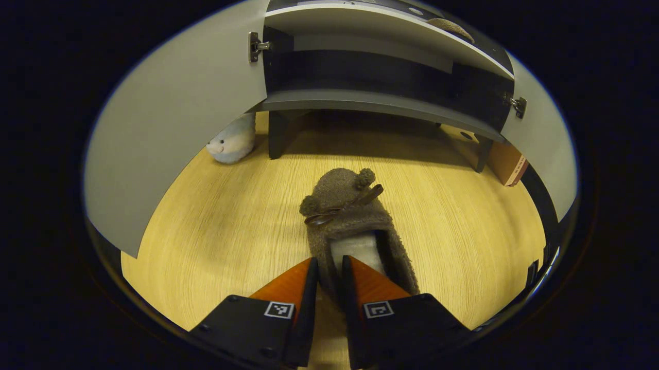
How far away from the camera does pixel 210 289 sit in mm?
126

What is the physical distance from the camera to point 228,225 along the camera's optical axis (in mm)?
195

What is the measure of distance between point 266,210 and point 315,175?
0.333ft

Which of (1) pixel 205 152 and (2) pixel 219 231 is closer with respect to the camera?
(2) pixel 219 231

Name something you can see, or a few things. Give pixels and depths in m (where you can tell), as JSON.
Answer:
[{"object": "large pale panel", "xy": [175, 133]}, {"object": "wooden floor", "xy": [221, 226], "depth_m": 0.192}]

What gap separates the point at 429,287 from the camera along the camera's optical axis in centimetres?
13.9

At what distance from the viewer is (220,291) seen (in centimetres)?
12.7

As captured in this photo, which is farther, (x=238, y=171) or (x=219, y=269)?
(x=238, y=171)

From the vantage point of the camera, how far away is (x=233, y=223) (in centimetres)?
19.7

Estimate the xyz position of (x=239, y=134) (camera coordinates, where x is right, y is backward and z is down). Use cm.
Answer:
(-15.6, -24.6, -10.5)

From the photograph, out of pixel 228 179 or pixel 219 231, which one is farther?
pixel 228 179

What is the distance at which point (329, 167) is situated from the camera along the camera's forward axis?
0.911 ft

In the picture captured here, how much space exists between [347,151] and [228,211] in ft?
0.79

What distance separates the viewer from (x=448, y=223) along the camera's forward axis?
0.20 metres

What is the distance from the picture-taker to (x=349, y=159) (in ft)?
0.96

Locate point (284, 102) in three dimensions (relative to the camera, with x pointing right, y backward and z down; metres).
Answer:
(-0.062, -0.197, -0.136)

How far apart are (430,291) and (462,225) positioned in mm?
135

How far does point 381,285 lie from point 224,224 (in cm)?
21.3
